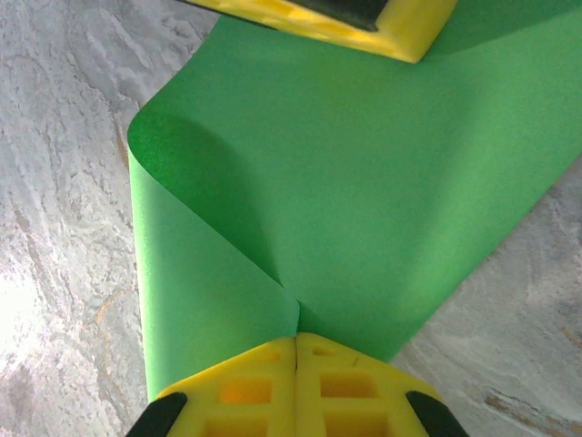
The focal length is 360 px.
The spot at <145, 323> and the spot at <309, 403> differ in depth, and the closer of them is the spot at <309, 403>.
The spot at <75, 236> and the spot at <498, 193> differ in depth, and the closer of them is the spot at <498, 193>.
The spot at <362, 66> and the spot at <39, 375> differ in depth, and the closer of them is the spot at <362, 66>.
